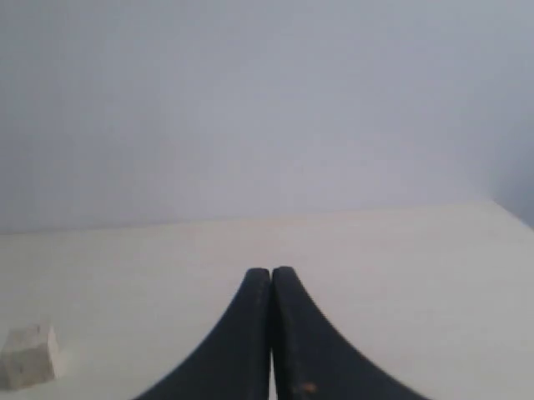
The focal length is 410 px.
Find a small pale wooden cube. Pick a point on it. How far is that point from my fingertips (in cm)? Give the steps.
Where the fingertips would meet: at (271, 298), depth: about 12.0 cm
Small pale wooden cube: at (30, 352), depth: about 39.4 cm
Ahead = object depth - fingertip depth = 39.4 - 12.0 = 27.4 cm
Right of the fingertips: about -22.5 cm
Down from the fingertips: about 12.7 cm
Distance = sqrt(ahead^2 + right^2 + down^2) = sqrt(27.4^2 + (-22.5)^2 + 12.7^2) = 37.7 cm
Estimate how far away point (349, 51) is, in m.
0.629
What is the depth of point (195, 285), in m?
0.533
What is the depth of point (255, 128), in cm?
67.0
